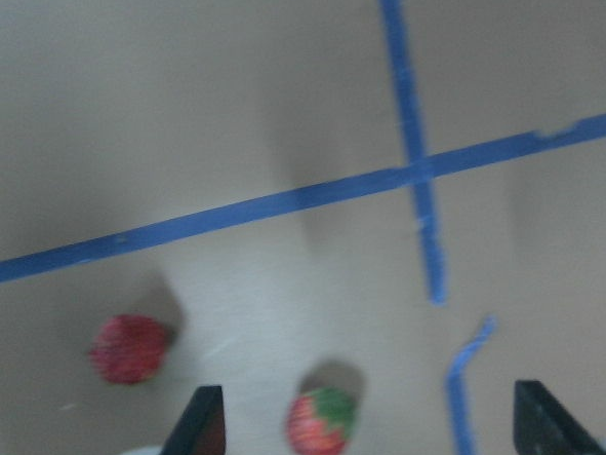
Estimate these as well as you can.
the red strawberry at x=322, y=415 left/right of gripper - left
the red strawberry at x=322, y=415 offset from the jaw tips along pointing direction - 4 centimeters
fingers-to-red strawberry at x=322, y=415 vertical offset, gripper frame - 3 centimeters down
